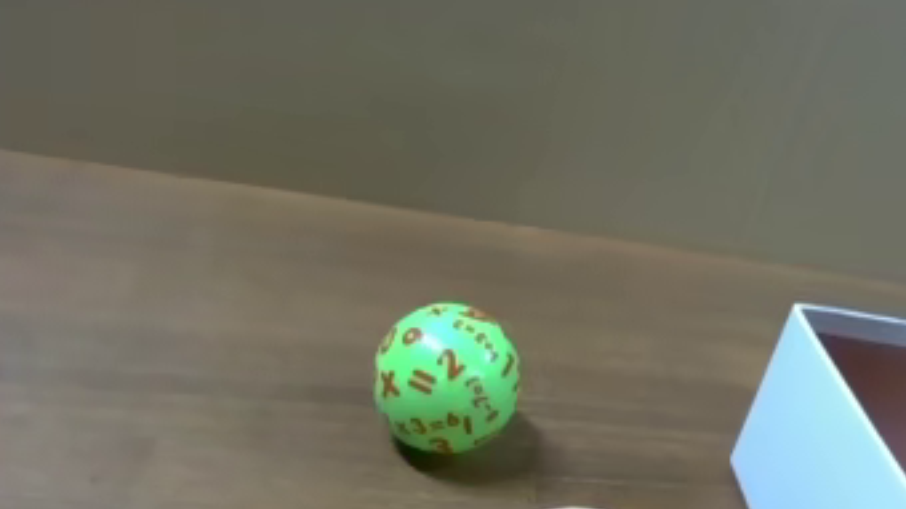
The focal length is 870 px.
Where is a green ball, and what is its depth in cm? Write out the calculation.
Position in the image: (449, 369)
Opposite edges: (447, 305), (447, 451)
Apparent size = 451 - 305 = 146 px
Actual size ≈ 6.2 cm
Distance = focal length · actual size / apparent size = 870 · 6.2 / 146 = 36.9 cm
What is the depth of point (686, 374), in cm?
49.2
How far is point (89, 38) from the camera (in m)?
0.53
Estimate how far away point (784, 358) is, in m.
0.37
